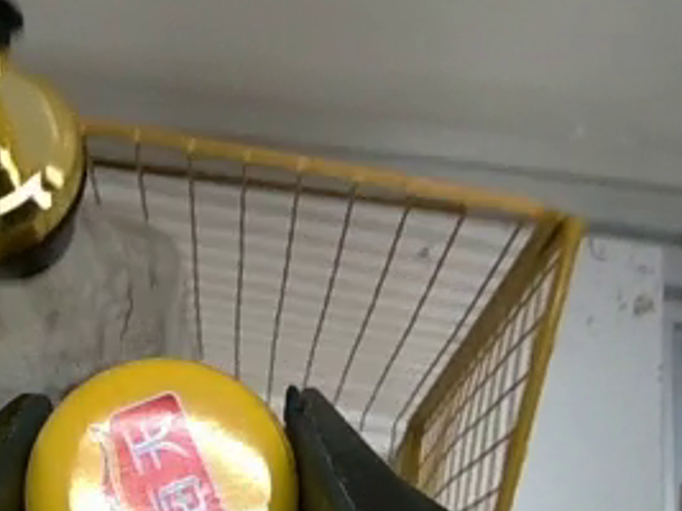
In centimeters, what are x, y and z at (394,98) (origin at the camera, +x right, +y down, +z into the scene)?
(2.4, -7.2, 47.6)

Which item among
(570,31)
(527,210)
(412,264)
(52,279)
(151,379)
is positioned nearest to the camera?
(151,379)

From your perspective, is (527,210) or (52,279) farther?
(527,210)

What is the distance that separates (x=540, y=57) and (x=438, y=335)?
12.9 centimetres

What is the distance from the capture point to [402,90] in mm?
472

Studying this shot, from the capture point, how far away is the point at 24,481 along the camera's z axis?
0.373 feet

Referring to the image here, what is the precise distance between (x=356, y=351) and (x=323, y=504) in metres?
0.36

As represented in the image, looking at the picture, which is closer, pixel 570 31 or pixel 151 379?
pixel 151 379

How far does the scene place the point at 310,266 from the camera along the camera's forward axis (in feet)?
1.56

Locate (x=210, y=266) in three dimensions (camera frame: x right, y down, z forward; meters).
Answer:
(-0.062, 0.006, 0.475)

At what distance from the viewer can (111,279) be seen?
0.661 ft

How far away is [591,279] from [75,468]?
1.388 ft

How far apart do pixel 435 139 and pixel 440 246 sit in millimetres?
55

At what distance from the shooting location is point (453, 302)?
476 mm

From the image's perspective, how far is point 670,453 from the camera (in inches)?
19.13

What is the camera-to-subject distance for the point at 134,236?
21.5 cm

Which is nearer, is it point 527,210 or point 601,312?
point 527,210

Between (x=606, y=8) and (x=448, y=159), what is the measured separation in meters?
0.13

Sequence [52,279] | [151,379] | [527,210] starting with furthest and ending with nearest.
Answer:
[527,210], [52,279], [151,379]

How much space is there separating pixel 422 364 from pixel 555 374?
0.217 ft

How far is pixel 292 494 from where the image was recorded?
0.380ft

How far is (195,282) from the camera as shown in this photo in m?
0.47

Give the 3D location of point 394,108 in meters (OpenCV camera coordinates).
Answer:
(0.024, -0.069, 0.485)
